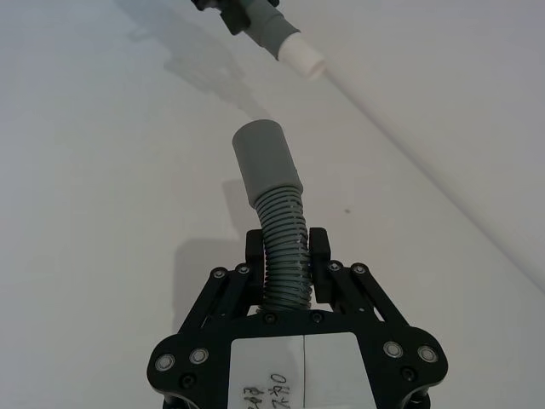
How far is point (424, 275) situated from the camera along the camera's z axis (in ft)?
0.924

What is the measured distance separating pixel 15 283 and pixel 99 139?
13.1 centimetres

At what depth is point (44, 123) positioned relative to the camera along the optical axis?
0.275m

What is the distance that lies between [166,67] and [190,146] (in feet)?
0.394

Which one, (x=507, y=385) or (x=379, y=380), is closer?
(x=379, y=380)

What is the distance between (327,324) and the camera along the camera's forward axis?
11.3 cm

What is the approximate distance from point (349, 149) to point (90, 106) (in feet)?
0.834

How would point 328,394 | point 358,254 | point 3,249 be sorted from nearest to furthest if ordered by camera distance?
point 328,394 → point 3,249 → point 358,254

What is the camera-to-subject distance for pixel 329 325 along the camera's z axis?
0.370ft

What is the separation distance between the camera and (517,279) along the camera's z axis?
1.021ft

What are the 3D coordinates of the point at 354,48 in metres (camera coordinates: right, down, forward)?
(0.104, -0.202, 0.432)

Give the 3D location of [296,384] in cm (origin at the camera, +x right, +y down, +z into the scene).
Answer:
(0.6, 5.2, 9.6)

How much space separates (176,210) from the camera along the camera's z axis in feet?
0.824

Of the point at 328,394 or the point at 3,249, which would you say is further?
the point at 3,249

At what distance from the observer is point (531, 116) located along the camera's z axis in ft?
1.022

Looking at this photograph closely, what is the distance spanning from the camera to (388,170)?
0.353 m

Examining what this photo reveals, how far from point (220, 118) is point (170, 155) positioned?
0.071 m
